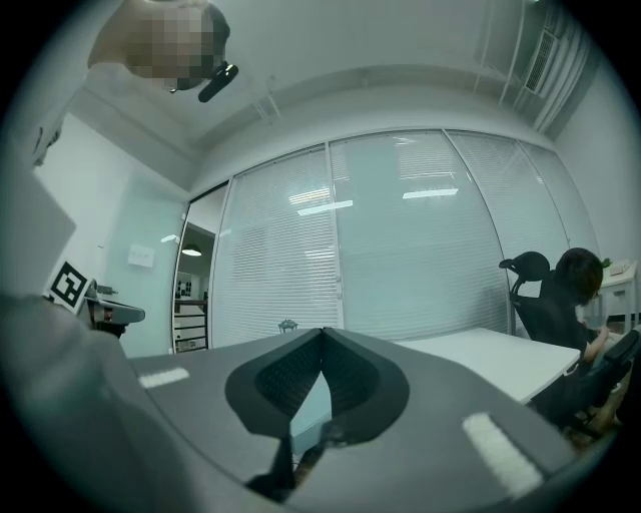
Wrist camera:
What's the z-distance of the surface at (219, 266) from the camera? Report lengths in millimetres. Reply in plain English. Roughly 1147 millimeters from the viewpoint.
Tell me the distance between the camera and the surface at (212, 300). Report lengths in millimetres. Reply in plain English. The depth is 1077 millimeters.
Looking at this photo, what's the depth of the surface at (204, 143)? Report lengths in millimetres. Reply in plain English. 1707 millimeters from the camera.
What's the camera's distance to the surface at (387, 128)? Report lengths in millimetres. Reply in plain English. Somewhere near 1011 millimeters.
Estimate depth: the surface at (187, 319). Report lengths in millimetres. Reply in plain English. 1521 millimeters from the camera.
Can you tell how far the surface at (407, 201) is from the camera? Report lengths in millimetres. Reply in plain English. Close to 854 millimeters.
